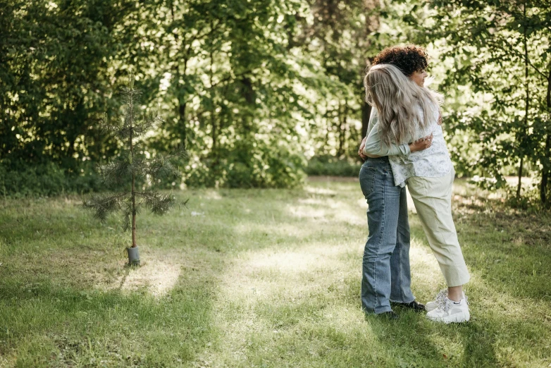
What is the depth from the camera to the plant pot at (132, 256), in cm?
533.2
